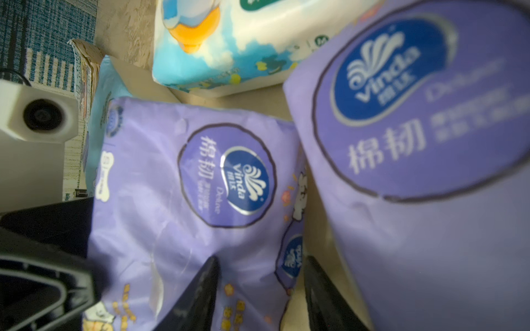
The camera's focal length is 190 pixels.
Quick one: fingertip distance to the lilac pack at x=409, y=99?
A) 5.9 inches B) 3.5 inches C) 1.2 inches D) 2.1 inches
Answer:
B) 3.5 inches
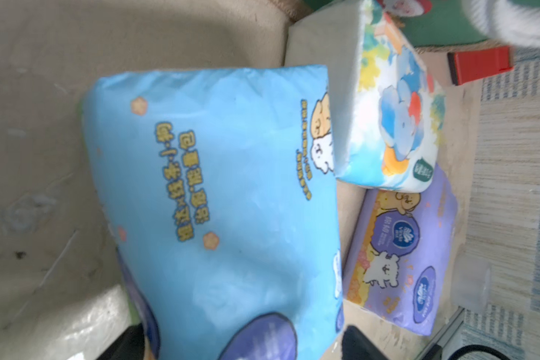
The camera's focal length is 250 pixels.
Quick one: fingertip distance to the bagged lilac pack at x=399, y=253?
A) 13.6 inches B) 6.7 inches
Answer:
B) 6.7 inches
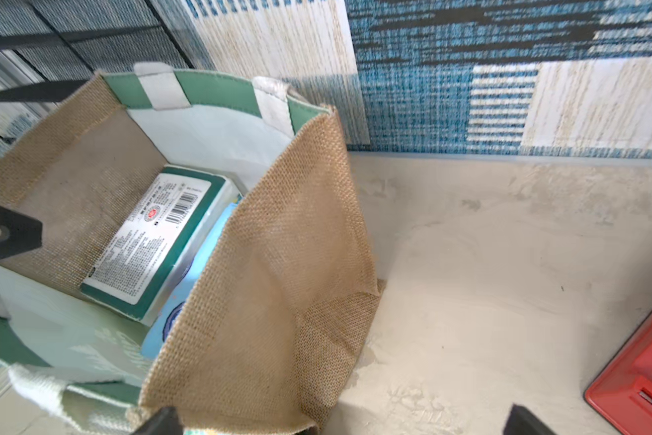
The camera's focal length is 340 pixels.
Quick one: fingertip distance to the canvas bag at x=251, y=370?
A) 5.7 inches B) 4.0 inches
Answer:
A) 5.7 inches
